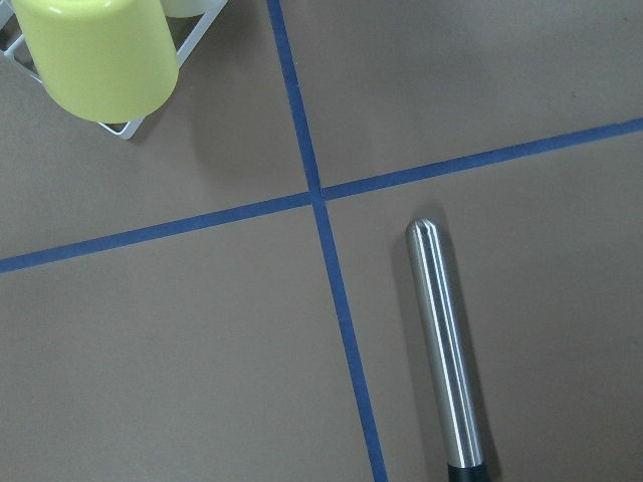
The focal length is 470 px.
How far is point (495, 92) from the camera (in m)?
0.350
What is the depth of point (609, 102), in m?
0.350
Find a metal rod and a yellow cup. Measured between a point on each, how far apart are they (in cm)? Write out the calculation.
Metal rod: pixel (460, 436), depth ≈ 32.6 cm
Yellow cup: pixel (103, 54), depth ≈ 22.2 cm
Offset in the image plane ≈ 30.1 cm
Depth offset = 32.6 - 22.2 = 10.4 cm
Distance = √(offset in the image plane² + depth offset²) = √(30.1² + 10.4²) = 31.8 cm
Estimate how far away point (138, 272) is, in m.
0.346
